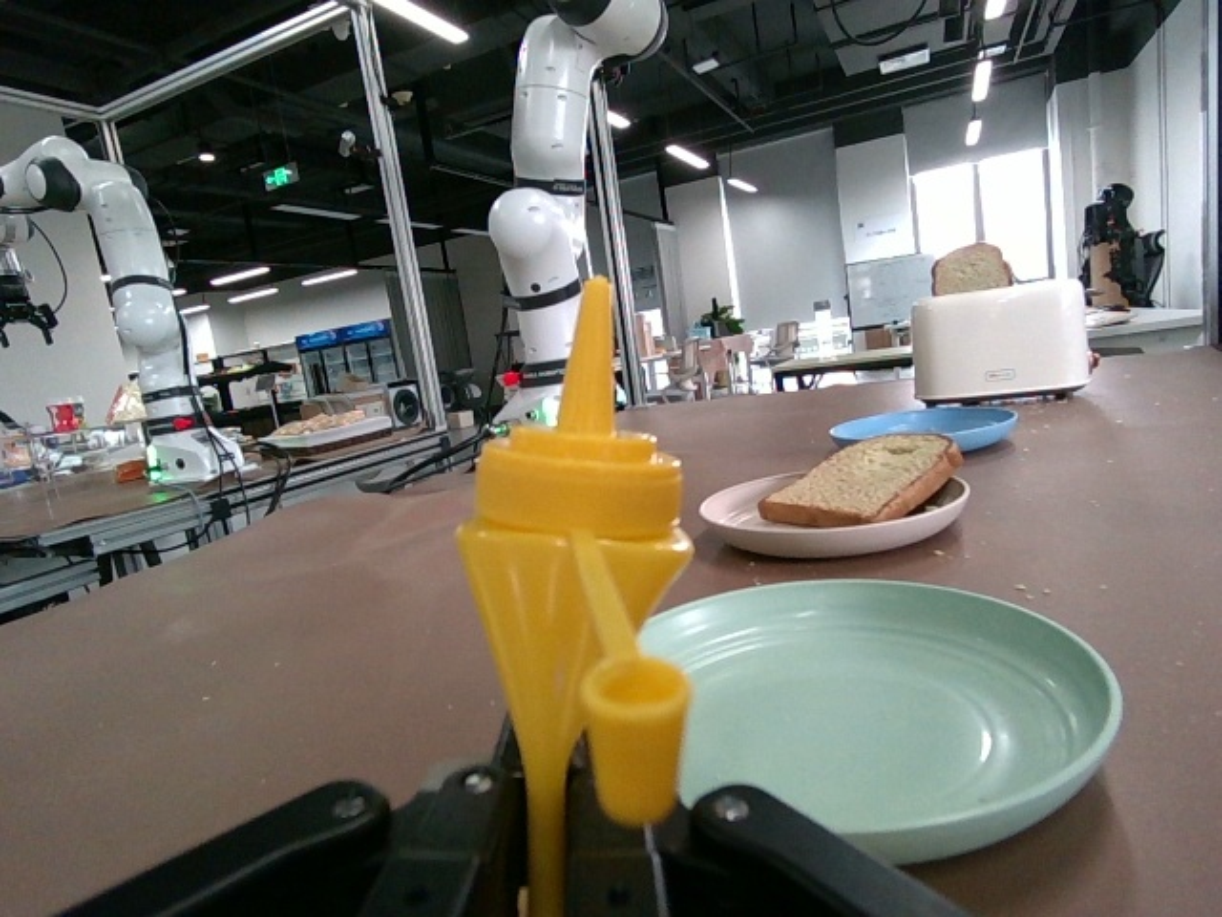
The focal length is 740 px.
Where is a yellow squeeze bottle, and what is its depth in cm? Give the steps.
Position in the image: (575, 545)
Opposite edges: (482, 615), (675, 578)
Size in pixels = √((675 - 482)² + (615 - 578)²) = 197 px
Real size ≈ 3.5 cm
Distance from the camera = focal length · real size / size in pixels = 740 · 3.5 / 197 = 13.1 cm
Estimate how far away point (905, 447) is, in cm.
60.4
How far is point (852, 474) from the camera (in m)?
0.589
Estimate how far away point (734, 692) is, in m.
0.322
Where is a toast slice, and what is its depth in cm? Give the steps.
Position in the image: (884, 476)
Opposite edges: (761, 503), (961, 463)
Size in pixels = √((961 - 761)² + (503 - 463)²) = 204 px
Real size ≈ 15.4 cm
Distance from the camera = focal length · real size / size in pixels = 740 · 15.4 / 204 = 55.9 cm
